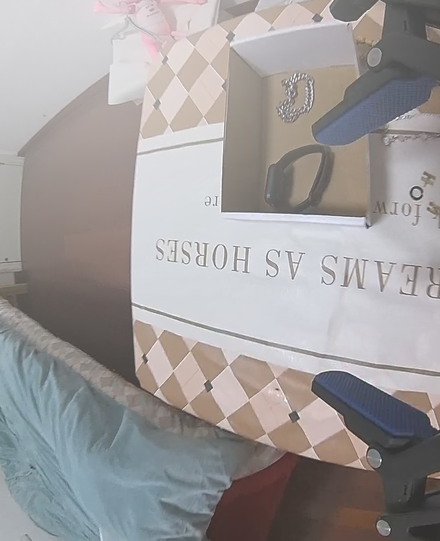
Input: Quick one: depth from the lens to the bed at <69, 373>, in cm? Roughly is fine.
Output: approx. 55 cm
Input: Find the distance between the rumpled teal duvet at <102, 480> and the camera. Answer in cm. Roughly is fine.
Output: approx. 31 cm
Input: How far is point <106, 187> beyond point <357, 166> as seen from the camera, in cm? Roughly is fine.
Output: approx. 94 cm
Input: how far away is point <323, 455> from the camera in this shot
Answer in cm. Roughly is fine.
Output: approx. 27 cm
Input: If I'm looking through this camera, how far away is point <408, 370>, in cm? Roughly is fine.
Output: approx. 22 cm
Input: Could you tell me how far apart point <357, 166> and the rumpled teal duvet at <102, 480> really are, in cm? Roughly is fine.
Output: approx. 51 cm
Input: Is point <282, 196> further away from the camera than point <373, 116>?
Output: yes
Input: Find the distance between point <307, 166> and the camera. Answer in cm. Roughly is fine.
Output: approx. 26 cm
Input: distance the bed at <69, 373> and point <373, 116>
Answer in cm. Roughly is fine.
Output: approx. 67 cm
